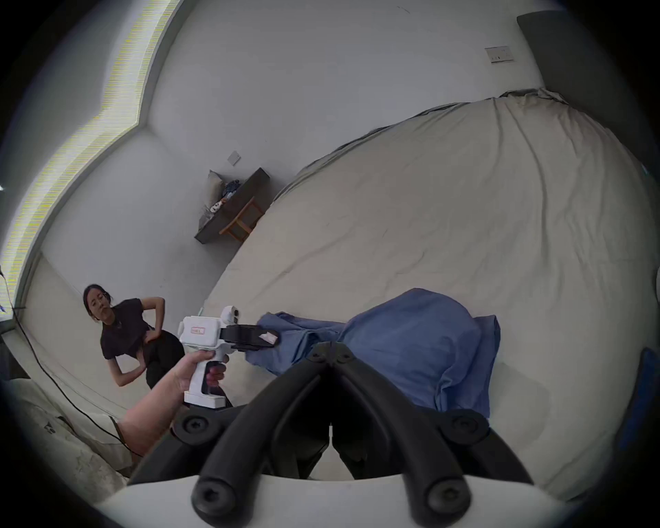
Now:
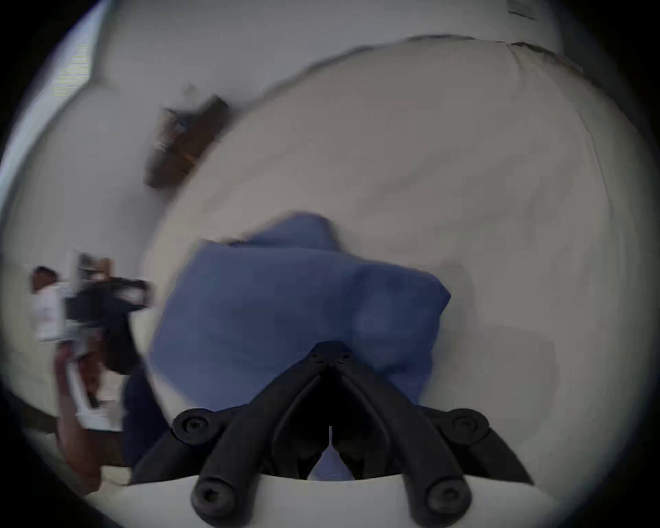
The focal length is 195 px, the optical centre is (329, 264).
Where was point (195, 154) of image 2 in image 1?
[248, 223]
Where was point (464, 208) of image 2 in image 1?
[441, 287]
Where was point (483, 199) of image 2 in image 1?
[450, 281]
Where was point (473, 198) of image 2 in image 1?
[446, 281]
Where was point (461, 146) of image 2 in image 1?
[445, 251]
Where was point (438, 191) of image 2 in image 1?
[430, 280]
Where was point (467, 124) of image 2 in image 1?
[451, 233]
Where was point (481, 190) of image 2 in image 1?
[450, 276]
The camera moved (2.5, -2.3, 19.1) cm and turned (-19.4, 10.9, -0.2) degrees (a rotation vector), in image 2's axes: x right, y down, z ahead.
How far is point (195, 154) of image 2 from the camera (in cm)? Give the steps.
Same point in image 1: (248, 223)
Lens distortion: too large to triangulate
Depth: about 106.0 cm
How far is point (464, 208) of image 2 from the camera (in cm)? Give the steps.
Same point in image 1: (441, 287)
Lens distortion: too large to triangulate
Depth: about 11.8 cm
